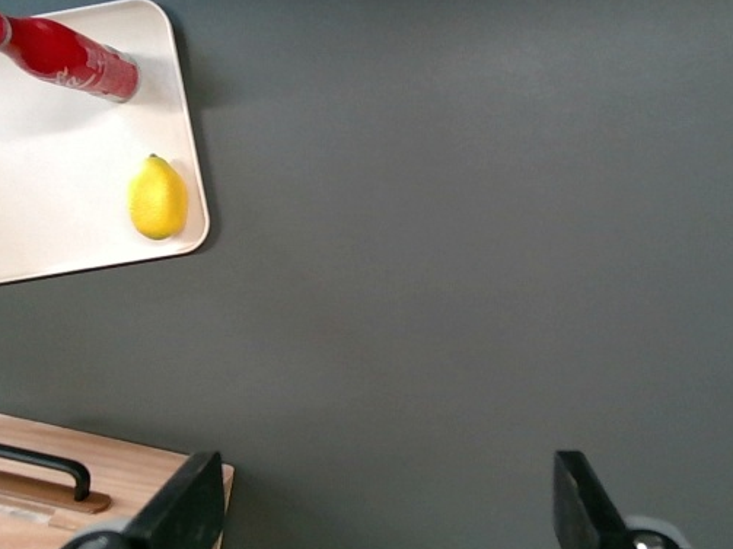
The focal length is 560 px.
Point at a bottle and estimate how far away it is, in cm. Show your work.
Pixel: (63, 57)
Endpoints: (33, 74), (57, 23)
Size in the image = √((57 − 33)² + (74 − 23)²) = 56 px
Actual size ≈ 4.8 cm
Distance = focal length × actual size ÷ size in the image = 560 × 4.8 ÷ 56 = 48.0 cm
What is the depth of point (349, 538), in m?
0.641
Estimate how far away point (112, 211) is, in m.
0.599
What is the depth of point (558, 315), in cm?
61.0
